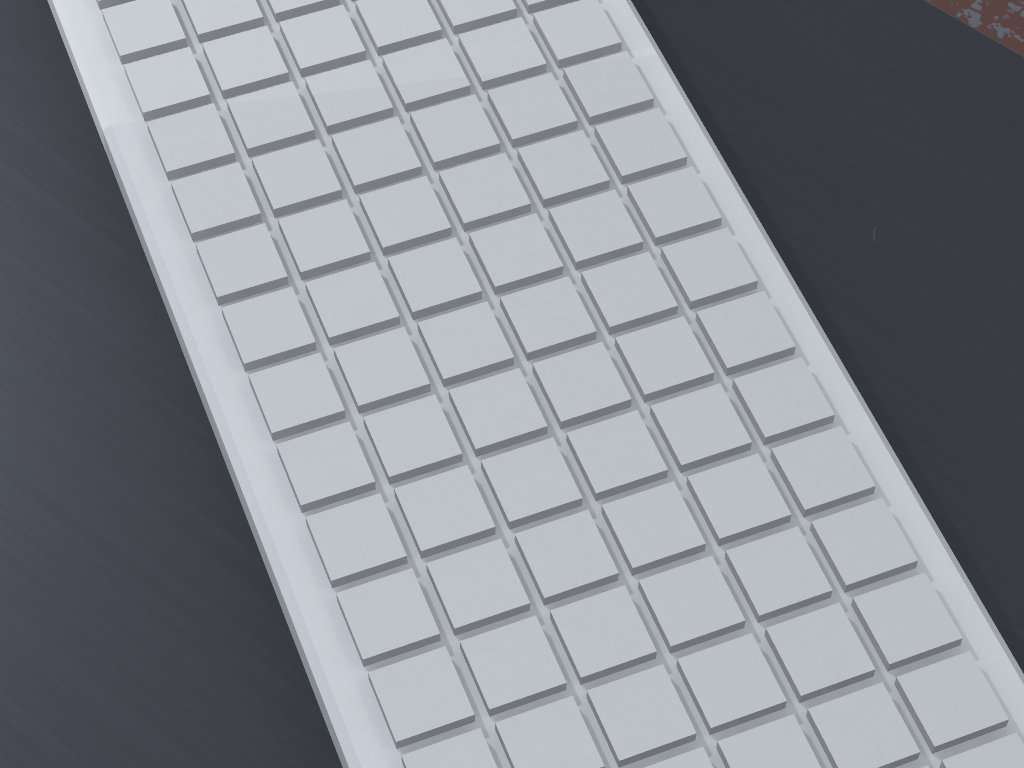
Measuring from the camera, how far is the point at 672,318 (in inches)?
20.02

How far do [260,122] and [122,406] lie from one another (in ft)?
0.245

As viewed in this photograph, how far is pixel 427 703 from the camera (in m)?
0.451

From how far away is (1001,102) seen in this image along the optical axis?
1.851 ft

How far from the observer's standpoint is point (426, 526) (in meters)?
0.474

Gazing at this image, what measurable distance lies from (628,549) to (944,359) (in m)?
0.095

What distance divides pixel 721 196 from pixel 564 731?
0.140 metres

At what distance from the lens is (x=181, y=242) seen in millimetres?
520

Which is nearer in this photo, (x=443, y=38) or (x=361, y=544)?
(x=361, y=544)

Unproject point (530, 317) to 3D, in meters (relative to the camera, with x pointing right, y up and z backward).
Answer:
(0.004, 0.014, -0.505)

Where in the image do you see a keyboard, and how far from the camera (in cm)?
(529,397), 49.3 cm

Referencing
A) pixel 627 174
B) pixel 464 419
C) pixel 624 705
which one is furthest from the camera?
pixel 627 174

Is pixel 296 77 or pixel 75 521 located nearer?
pixel 75 521

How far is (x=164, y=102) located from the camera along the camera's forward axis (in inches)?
21.25

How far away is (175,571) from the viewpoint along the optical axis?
487 mm

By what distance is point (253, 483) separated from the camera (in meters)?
0.483

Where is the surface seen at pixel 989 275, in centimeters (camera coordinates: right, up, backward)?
(10.8, 2.5, -53.4)

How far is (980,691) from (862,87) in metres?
0.173
